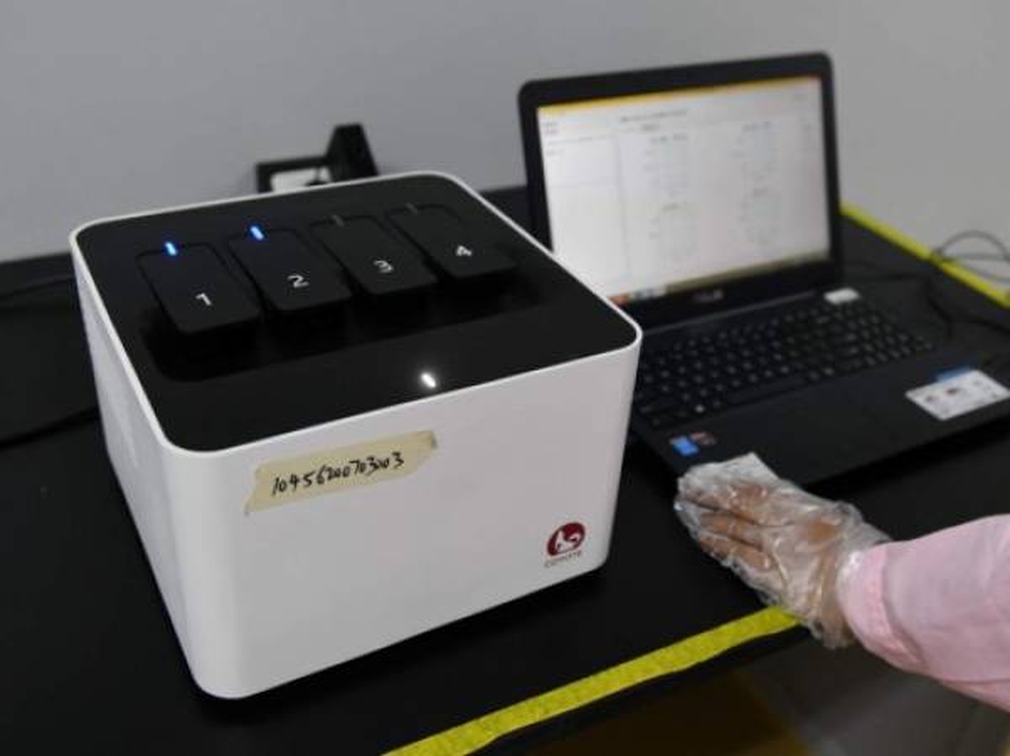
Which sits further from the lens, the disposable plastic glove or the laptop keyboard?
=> The laptop keyboard.
